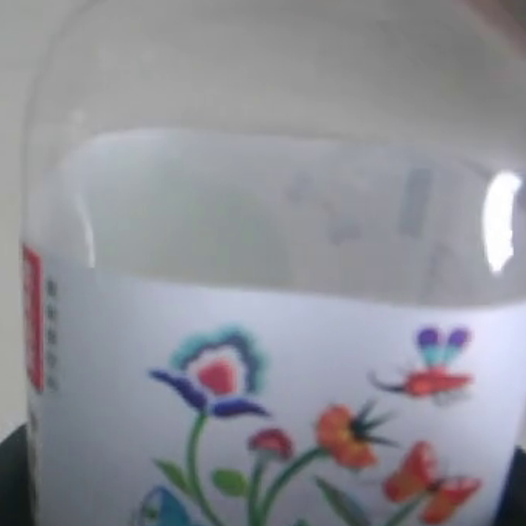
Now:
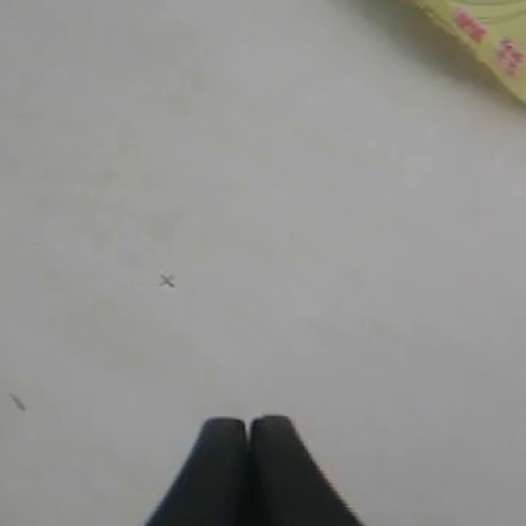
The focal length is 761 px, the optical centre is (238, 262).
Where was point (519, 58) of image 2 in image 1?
out of view
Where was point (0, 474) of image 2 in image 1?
out of view
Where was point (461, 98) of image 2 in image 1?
out of view
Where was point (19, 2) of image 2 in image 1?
out of view
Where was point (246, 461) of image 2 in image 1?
on the gripper
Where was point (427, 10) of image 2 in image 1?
out of view
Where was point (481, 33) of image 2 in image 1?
out of view
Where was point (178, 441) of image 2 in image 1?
out of view
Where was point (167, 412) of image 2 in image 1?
out of view
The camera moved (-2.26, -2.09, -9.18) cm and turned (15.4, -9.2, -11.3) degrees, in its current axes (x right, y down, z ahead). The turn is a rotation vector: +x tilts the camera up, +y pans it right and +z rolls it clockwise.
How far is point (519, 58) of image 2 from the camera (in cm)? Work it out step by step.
Same point in image 1: out of view, so can't triangulate
Estimated depth ~ 34.9 cm
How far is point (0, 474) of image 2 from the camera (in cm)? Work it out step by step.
Same point in image 1: out of view, so can't triangulate
Estimated depth ~ 41.2 cm
